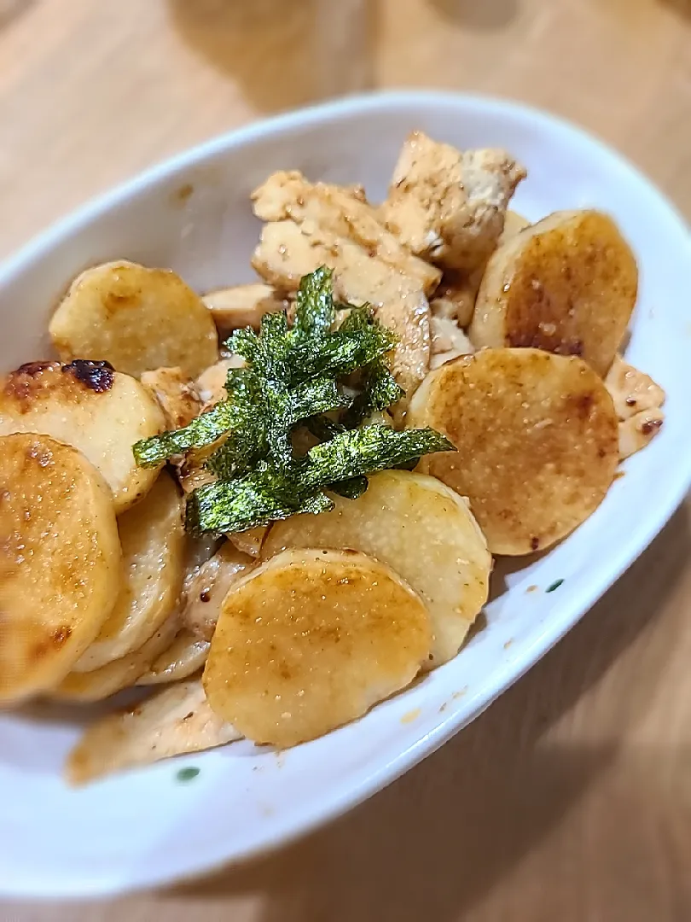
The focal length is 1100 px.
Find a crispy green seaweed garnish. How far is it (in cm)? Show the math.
Position in the image: (288, 405)
Edge pixels: (188, 519), (388, 331)
Apparent span = sqrt((388 - 188)**2 + (519 - 331)**2) = 274 px
Actual span ~ 6.1 cm
Depth = focal length * actual span / apparent span = 1100 * 6.1 / 274 = 24.5 cm
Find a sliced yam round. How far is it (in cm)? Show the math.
Position in the image: (407, 545)
Edge pixels: (293, 516), (486, 590)
Apparent span = sqrt((486 - 293)**2 + (590 - 516)**2) = 207 px
Actual span ~ 4.4 cm
Depth = focal length * actual span / apparent span = 1100 * 4.4 / 207 = 23.4 cm
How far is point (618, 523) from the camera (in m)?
0.24
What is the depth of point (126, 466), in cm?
24.0
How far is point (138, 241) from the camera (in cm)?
28.3
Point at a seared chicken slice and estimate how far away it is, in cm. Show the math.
Position in the image: (350, 258)
Edge pixels: (264, 184), (427, 335)
Apparent span = sqrt((427 - 264)**2 + (335 - 184)**2) = 222 px
Actual span ~ 5.5 cm
Depth = focal length * actual span / apparent span = 1100 * 5.5 / 222 = 27.3 cm
